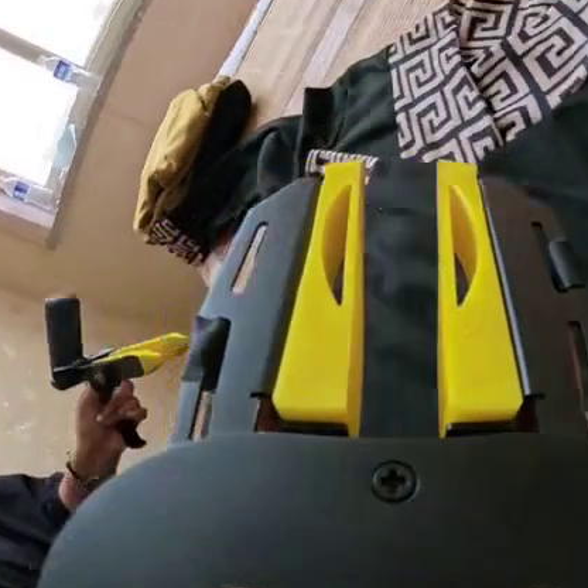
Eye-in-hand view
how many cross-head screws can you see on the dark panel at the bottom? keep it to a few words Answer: just one screw
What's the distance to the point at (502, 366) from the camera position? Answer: ~6.6 centimeters.
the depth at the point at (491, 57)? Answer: ~27.2 centimeters.
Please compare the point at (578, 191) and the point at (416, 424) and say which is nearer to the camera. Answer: The point at (578, 191).
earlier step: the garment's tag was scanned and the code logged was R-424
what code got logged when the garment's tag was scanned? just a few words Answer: R-424
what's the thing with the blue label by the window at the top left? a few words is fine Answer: a clear plastic bottle
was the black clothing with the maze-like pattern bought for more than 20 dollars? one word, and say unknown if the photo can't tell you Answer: unknown
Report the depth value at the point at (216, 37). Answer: ~132.9 centimeters.
